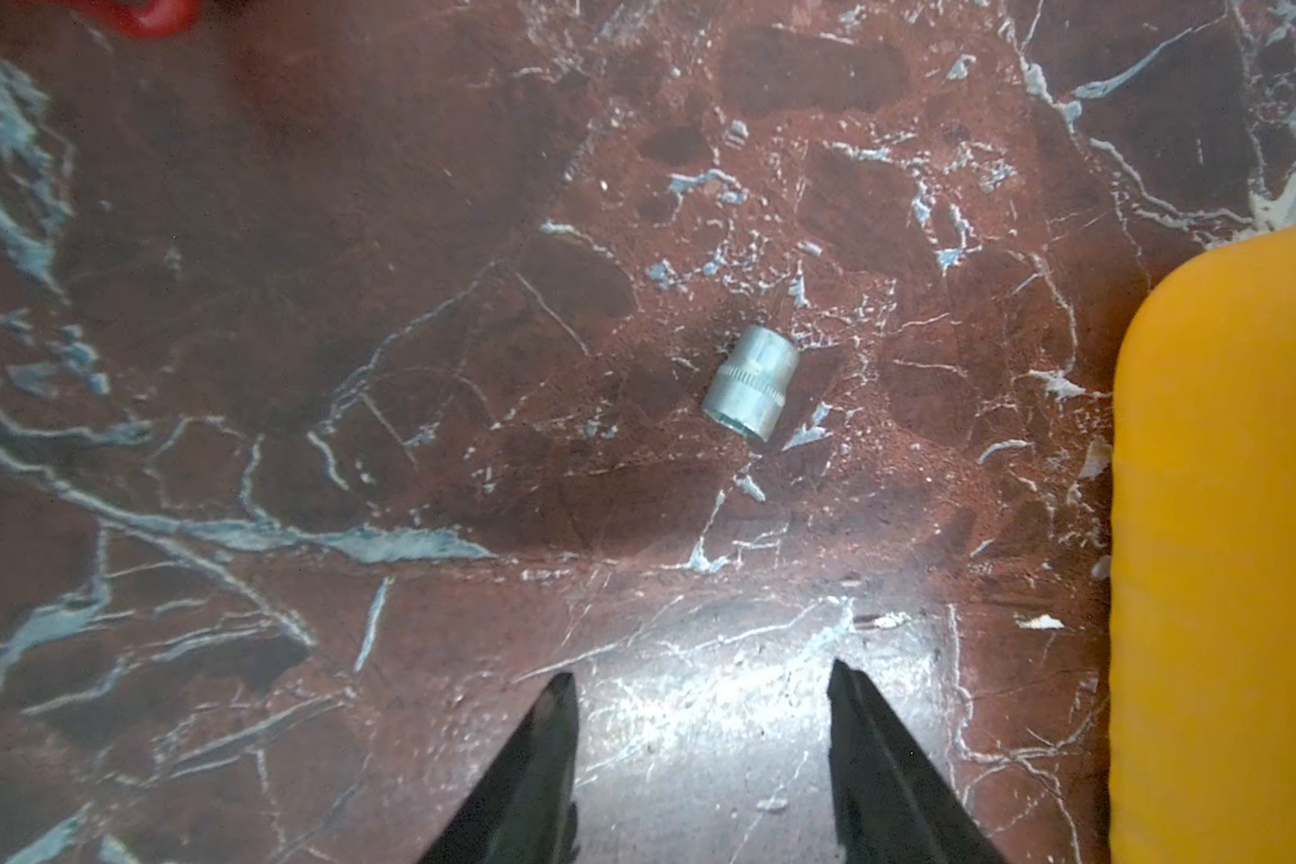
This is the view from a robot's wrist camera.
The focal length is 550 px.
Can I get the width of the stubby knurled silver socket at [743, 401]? 1.7 cm
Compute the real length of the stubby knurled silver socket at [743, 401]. 2.4 cm
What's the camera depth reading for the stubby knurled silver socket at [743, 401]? 12.9 cm
